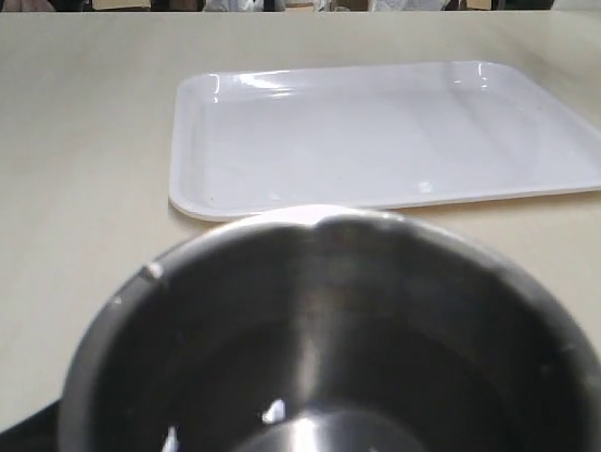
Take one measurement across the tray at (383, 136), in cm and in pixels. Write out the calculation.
True size ≈ 26.5 cm
Edge pixels: (173, 149), (588, 123)
Size in pixels = √((588 - 173)² + (149 - 123)²) = 416 px
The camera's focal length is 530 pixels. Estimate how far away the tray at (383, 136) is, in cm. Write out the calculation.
Depth = focal length × true size / size in pixels = 530 × 26.5 / 416 = 33.8 cm
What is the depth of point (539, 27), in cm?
57.8
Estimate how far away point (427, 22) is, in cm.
58.7
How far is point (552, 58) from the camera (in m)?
0.491
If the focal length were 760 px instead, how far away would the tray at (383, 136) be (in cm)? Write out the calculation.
Depth = focal length × true size / size in pixels = 760 × 26.5 / 416 = 48.4 cm
